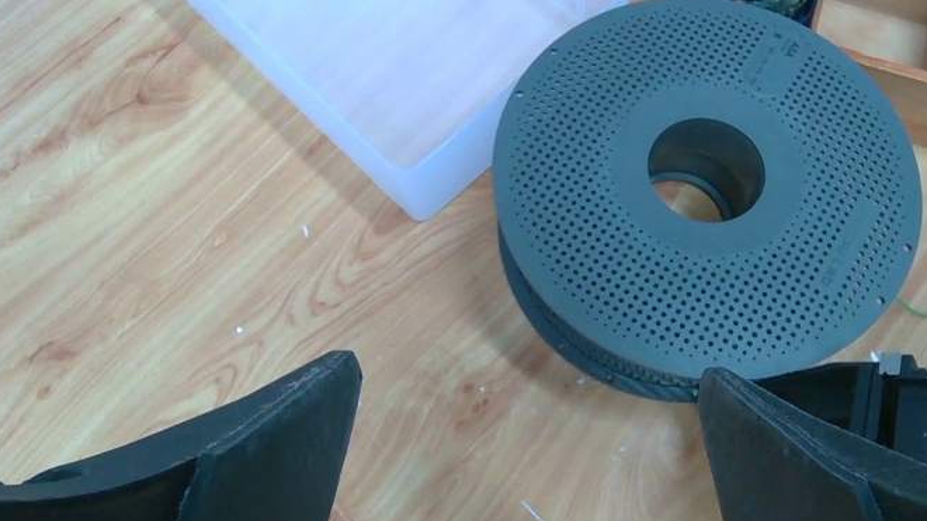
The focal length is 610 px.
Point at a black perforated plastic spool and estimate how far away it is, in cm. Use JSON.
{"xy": [662, 295], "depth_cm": 26.2}
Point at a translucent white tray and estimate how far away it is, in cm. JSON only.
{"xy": [393, 40], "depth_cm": 38.0}
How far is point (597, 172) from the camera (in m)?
0.28
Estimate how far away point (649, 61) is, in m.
0.30
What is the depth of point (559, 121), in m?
0.29
